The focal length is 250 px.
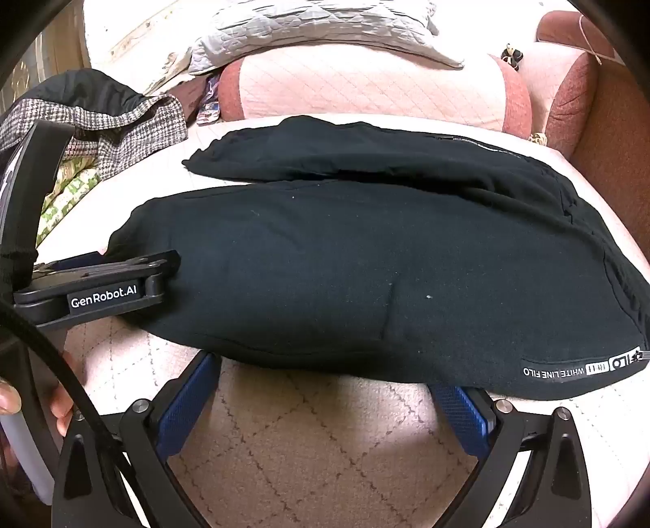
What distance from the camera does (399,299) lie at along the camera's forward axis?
119mm

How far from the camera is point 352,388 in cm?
10.2

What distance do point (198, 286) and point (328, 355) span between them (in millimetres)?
86

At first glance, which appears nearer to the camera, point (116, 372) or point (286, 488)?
point (286, 488)

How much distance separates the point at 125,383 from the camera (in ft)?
0.337

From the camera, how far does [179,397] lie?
0.073 meters

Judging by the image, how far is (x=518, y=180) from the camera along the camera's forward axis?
0.528 ft

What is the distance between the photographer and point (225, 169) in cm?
24.3

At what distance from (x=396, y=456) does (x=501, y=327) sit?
82mm

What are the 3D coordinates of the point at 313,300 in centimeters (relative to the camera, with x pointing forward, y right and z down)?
(12.4, -0.4, 1.0)

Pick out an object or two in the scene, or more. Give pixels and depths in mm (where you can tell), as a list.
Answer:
- white printed label (569, 370)
- pants (365, 264): 134 mm

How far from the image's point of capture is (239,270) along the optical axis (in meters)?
0.139

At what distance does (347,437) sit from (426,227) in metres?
0.130

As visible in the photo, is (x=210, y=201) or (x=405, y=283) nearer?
(x=405, y=283)

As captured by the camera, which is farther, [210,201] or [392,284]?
[210,201]

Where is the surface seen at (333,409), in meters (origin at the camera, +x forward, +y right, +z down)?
(0.097, 0.006, 0.055)

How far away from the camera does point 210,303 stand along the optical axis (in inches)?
5.05

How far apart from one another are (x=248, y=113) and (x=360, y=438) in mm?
663
